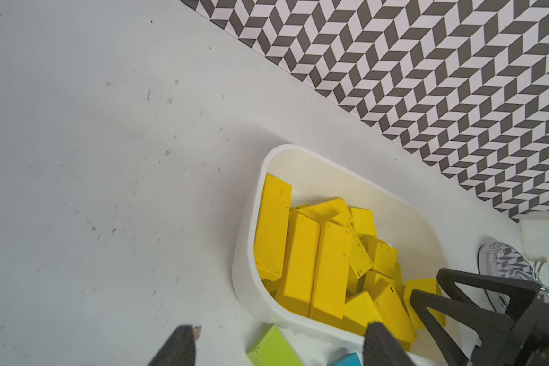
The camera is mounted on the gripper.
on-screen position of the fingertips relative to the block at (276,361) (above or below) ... above
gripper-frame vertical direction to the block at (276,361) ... down
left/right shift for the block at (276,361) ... 0.011m right
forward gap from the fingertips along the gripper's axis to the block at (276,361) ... 0.104m
